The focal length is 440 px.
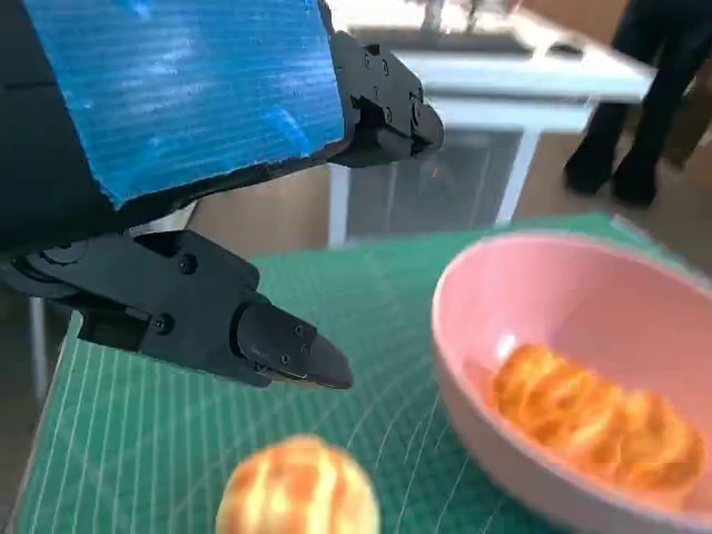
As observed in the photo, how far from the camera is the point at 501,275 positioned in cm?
30.1

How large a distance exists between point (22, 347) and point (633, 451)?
1.40 m

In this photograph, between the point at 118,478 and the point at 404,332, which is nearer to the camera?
the point at 118,478

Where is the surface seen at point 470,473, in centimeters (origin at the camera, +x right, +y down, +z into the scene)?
(7.2, 12.7, 27.1)

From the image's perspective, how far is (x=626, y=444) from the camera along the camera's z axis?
209 mm

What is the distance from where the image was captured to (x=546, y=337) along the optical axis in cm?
31.3

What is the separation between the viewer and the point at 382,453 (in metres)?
0.28

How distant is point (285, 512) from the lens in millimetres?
190

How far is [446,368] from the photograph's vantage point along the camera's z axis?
21.4 cm

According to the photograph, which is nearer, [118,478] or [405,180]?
[118,478]

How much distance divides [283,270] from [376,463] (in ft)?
0.68

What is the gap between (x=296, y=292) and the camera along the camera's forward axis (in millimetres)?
395

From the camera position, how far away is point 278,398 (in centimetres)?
30.3

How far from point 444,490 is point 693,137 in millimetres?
2625

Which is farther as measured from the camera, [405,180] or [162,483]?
[405,180]

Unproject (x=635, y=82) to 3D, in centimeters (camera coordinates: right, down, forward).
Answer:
(51.7, -34.4, 79.4)

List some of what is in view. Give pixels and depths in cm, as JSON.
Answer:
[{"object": "bun", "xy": [298, 490], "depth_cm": 19.8}]

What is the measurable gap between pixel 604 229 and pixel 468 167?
0.69 meters
